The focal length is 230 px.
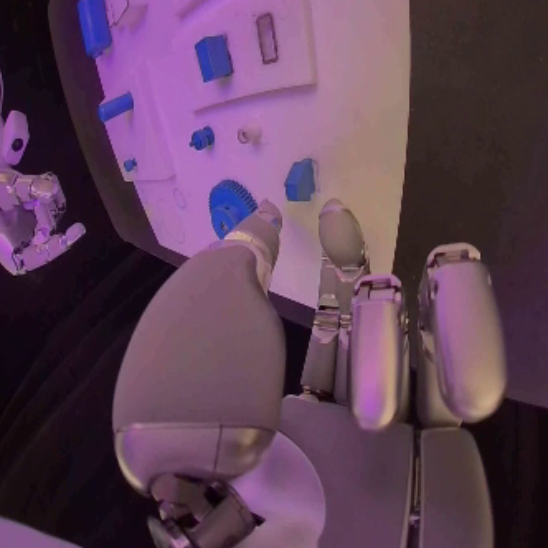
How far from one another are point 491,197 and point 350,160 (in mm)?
90

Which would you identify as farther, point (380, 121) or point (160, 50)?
point (160, 50)

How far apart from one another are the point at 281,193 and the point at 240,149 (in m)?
0.046

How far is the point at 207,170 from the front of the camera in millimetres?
215

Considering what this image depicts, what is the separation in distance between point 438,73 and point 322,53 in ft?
0.206

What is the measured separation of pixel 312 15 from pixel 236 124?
90mm

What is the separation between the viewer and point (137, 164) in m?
0.266

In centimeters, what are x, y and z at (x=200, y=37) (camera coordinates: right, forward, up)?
(-5.8, 12.9, 14.1)

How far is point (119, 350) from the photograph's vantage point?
26.94 inches

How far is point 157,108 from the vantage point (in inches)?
7.87

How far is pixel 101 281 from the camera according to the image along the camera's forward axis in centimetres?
102.5

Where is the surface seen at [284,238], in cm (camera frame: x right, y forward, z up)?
(1.0, 20.7, 2.6)

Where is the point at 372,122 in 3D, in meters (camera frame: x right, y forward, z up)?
(0.055, 0.110, 0.069)

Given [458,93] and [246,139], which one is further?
[246,139]

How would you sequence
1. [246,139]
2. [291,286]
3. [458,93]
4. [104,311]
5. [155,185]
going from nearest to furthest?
[458,93] < [246,139] < [291,286] < [155,185] < [104,311]

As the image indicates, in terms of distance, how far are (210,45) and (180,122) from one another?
98 millimetres

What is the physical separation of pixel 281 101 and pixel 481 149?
0.124m

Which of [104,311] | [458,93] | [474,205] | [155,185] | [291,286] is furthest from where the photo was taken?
[104,311]

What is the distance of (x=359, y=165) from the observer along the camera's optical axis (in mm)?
130

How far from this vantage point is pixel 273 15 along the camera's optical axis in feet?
0.320

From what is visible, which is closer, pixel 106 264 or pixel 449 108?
pixel 449 108

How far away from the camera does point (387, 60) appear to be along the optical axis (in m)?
0.086

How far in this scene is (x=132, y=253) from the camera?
1.159 meters
